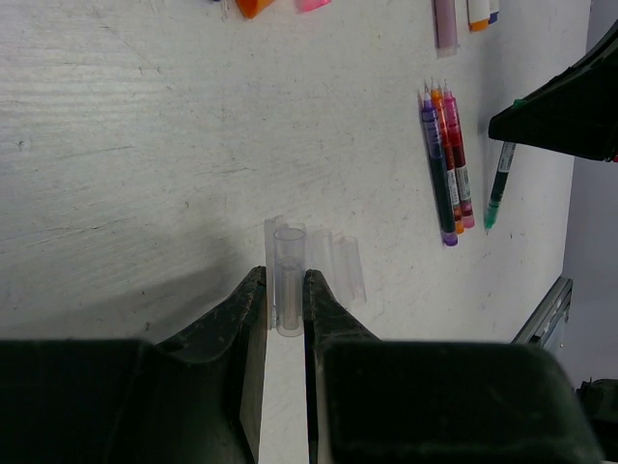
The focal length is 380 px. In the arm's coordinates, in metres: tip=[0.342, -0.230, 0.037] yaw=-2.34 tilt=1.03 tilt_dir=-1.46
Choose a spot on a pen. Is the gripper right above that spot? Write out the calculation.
Pen: pixel (428, 113)
Spot straight below the gripper: (288, 278)
Offset right in the image ≈ 0.136 m
Offset up in the image ≈ 0.079 m
Image right, in the arm's axes = (cos(yaw), sin(yaw)) = (cos(-2.34), sin(-2.34)) = (-0.696, -0.718)
Image up, in the arm's axes = (-sin(yaw), cos(yaw)) = (0.718, -0.696)
Move = offset right · image right + offset up · image up = 0.136 · (-0.696, -0.718) + 0.079 · (0.718, -0.696) = (-0.038, -0.153) m
New position = tip + move = (0.342, -0.230) + (-0.038, -0.153) = (0.304, -0.383) m
Distance to move = √((-0.038)² + (-0.153)²) = 0.158 m
Lined up (within 0.02 m)? 0.158 ≥ 0.02, so no
